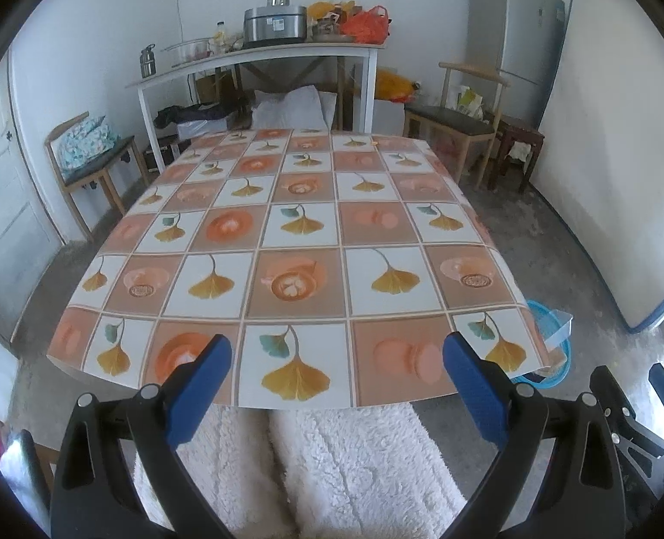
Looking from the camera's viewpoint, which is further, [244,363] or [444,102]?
[444,102]

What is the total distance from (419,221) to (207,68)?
113.3 cm

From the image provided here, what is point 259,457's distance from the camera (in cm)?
19.4

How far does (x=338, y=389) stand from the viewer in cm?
19.5

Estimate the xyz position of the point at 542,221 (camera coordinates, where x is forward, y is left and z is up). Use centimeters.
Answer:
(118.6, -124.9, 27.8)

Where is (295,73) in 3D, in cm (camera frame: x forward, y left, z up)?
(176.3, 31.5, 163.7)

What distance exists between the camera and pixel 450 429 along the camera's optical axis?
0.556 meters

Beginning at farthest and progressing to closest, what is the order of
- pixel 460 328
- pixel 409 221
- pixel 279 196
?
pixel 279 196 → pixel 409 221 → pixel 460 328

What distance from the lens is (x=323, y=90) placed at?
4.767 feet

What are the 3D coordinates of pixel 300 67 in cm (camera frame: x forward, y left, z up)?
(172.3, 27.7, 168.0)

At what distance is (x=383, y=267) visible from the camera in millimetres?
287

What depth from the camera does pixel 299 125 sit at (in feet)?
4.648

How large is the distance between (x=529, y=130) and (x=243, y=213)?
1.609 m

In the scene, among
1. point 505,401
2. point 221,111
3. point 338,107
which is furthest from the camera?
point 338,107

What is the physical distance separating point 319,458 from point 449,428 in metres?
0.550

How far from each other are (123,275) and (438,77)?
8.365 feet

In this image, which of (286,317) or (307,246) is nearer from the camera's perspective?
(286,317)

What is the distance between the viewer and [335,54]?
0.779 meters

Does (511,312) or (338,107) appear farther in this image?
(338,107)

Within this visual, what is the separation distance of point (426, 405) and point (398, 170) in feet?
1.919

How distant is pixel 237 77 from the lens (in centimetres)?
167.1

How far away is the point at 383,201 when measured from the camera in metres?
0.381

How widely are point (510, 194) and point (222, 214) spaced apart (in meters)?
1.684
